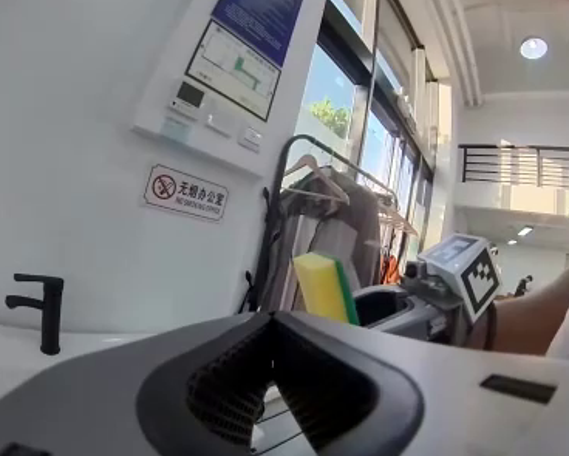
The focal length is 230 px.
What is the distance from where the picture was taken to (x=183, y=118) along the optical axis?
52.9 centimetres

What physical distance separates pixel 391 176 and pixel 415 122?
0.877 meters

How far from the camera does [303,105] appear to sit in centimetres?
136.9

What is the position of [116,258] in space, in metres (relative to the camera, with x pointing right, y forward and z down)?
(-0.433, 0.525, 0.092)

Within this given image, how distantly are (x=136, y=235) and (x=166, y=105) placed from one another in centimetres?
35.1

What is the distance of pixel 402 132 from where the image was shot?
7.597ft

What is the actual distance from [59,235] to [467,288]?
0.740 m

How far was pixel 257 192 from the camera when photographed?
2.537ft

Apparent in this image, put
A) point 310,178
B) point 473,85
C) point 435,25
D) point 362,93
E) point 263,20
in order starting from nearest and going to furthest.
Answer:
point 263,20 < point 310,178 < point 362,93 < point 435,25 < point 473,85

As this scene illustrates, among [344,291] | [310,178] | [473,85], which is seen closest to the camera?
[344,291]

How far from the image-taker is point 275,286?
89.8 cm

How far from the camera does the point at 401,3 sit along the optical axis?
2.276 metres

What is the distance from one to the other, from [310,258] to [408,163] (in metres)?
3.008

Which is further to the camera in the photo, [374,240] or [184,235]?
[374,240]

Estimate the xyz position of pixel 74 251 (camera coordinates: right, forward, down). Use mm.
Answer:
(-506, 449, 73)

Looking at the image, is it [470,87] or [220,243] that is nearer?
[220,243]

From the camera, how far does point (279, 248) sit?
89.7 centimetres

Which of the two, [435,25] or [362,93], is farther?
[435,25]

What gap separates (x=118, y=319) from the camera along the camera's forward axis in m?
0.542

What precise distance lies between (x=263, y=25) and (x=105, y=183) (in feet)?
2.355

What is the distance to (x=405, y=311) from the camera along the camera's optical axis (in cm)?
22.3

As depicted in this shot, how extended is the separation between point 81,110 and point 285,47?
0.707 meters

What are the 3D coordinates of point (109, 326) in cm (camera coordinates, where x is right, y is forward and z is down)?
(-46.8, 52.4, 28.5)
